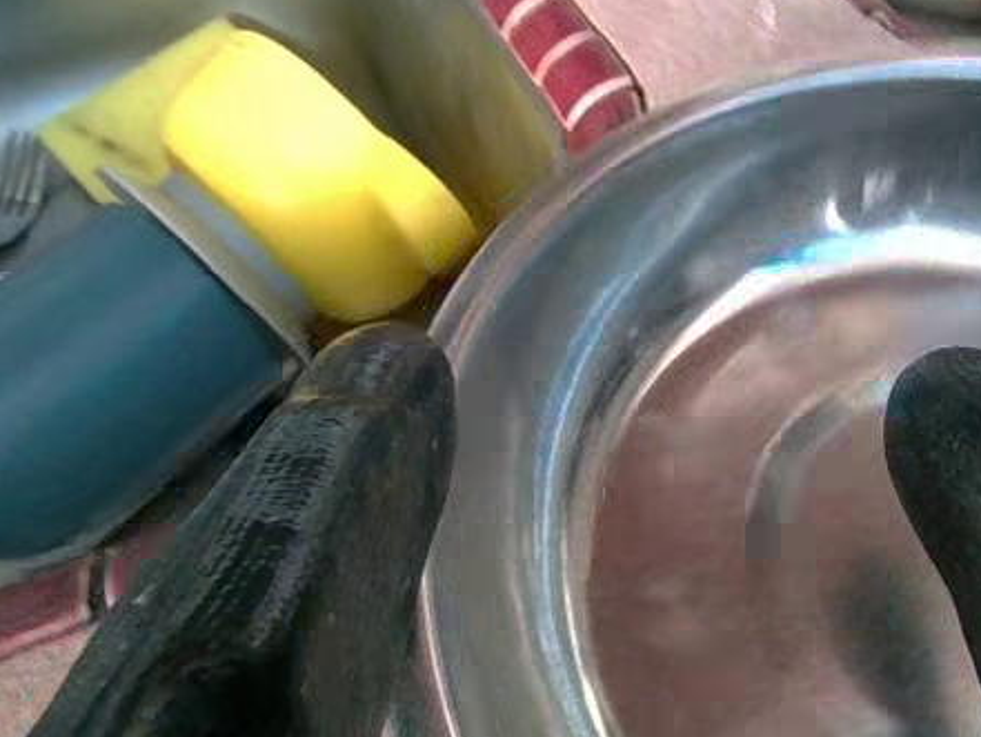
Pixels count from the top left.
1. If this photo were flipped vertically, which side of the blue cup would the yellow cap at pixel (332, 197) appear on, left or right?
right
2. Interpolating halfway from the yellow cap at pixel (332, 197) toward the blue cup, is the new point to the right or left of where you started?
left
